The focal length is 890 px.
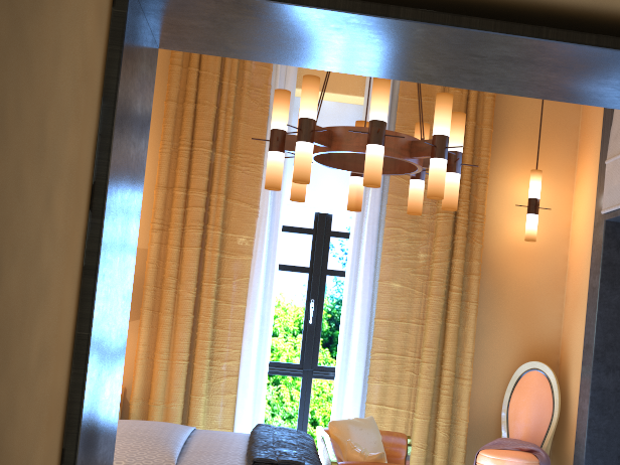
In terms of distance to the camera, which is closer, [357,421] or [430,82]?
[430,82]

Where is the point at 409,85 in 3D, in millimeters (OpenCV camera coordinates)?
(740, -1093, 6680)

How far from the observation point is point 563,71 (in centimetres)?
275

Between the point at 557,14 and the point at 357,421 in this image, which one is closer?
the point at 557,14

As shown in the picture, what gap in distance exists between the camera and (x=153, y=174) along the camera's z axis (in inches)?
263

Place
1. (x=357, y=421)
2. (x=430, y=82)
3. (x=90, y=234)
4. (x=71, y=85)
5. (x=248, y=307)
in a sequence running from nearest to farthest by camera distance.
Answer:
(x=71, y=85)
(x=90, y=234)
(x=430, y=82)
(x=357, y=421)
(x=248, y=307)

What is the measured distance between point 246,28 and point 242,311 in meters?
3.93

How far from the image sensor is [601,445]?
5.81 meters

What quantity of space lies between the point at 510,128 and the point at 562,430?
233cm

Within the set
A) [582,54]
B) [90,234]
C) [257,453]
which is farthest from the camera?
[257,453]

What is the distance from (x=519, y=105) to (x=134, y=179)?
15.3ft

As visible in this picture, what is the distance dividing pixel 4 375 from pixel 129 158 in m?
1.03

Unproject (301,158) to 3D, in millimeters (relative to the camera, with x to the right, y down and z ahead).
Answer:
(-39, -361, 4434)

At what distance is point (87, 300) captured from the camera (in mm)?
2368

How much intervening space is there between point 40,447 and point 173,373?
4.27m

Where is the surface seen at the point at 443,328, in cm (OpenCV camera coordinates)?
(99, 71, 652)

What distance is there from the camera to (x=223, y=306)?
6.46 metres

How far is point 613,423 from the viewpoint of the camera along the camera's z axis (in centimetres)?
583

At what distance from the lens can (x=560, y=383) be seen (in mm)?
6590

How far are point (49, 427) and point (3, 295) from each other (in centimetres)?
57

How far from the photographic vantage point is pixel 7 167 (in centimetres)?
168

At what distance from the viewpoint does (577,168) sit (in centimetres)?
680

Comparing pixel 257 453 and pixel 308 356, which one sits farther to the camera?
pixel 308 356
